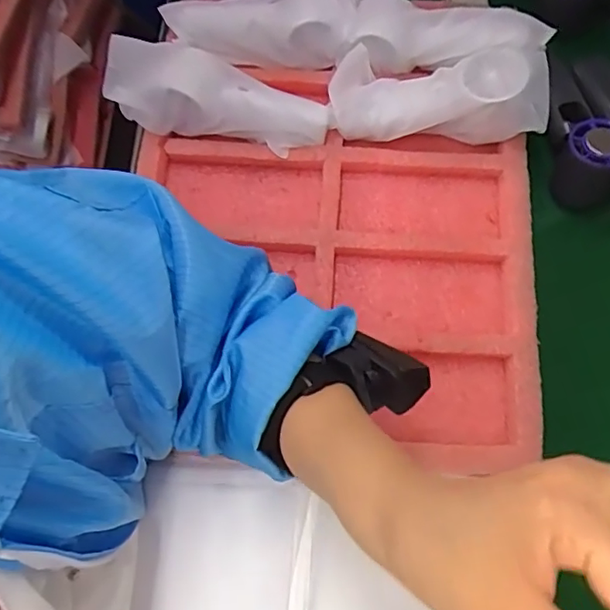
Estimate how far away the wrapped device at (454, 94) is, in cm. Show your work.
Edge pixels: (328, 91), (548, 97)
Actual size ≈ 18.8 cm
Apparent size = √((548 − 328)² + (97 − 91)²) = 220 px
Focal length ≈ 550 px
Distance = focal length × actual size ÷ apparent size = 550 × 18.8 ÷ 220 = 47.0 cm
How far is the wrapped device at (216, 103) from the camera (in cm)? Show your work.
Edge pixels: (104, 76), (329, 118)
Actual size ≈ 19.5 cm
Apparent size = √((329 − 104)² + (118 − 76)²) = 229 px
Distance = focal length × actual size ÷ apparent size = 550 × 19.5 ÷ 229 = 46.8 cm
